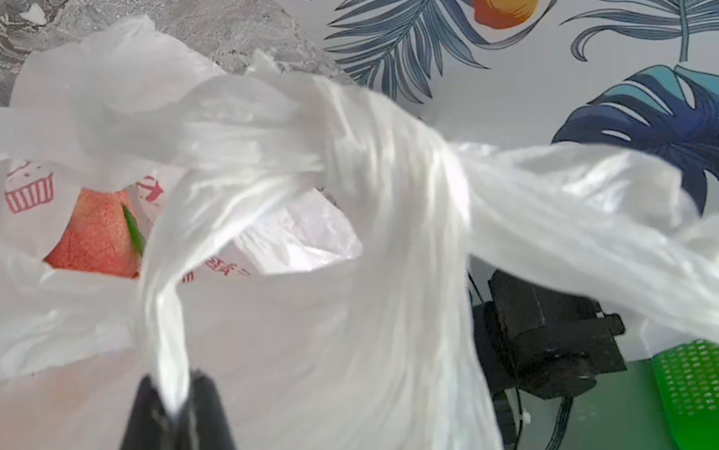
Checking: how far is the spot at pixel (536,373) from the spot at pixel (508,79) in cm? 33.9
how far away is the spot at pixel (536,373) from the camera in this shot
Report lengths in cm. 52.1
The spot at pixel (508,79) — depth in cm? 73.1
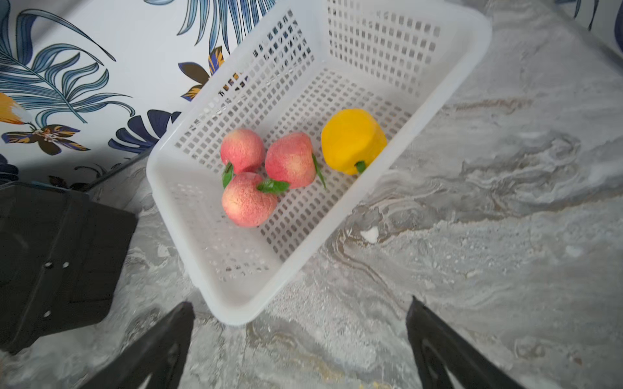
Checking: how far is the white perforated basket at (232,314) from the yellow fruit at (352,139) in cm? 19.7
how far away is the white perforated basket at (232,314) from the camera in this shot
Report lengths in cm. 18.7
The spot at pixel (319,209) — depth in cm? 30.6
